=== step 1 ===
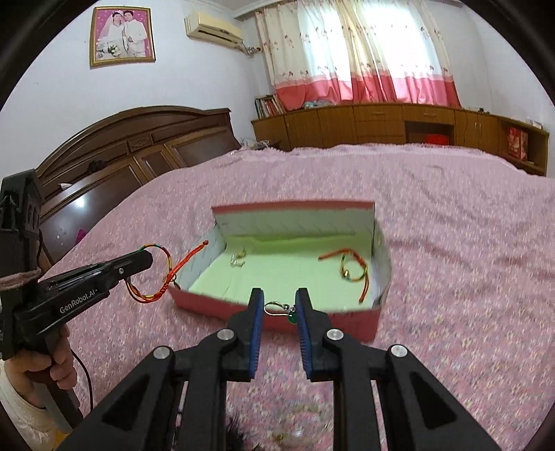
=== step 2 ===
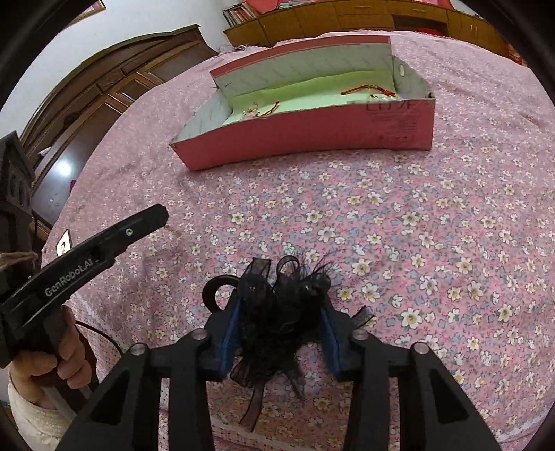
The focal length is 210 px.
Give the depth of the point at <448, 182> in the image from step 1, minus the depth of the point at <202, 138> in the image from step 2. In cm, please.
18.3 cm.
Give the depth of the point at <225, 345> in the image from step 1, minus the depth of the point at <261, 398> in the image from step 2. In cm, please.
-3.1 cm.
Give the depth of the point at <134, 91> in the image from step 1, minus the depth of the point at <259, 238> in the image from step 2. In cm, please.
74.2 cm.
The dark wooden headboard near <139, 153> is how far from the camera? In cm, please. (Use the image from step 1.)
Approximately 99.8 cm.
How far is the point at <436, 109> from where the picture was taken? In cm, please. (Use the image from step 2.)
Approximately 16.2 cm.
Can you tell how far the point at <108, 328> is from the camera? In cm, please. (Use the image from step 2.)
Approximately 18.1 cm.
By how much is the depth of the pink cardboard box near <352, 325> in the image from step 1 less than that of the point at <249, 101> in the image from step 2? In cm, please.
10.7 cm.
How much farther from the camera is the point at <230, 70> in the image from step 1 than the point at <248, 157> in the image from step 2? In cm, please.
153.2 cm.
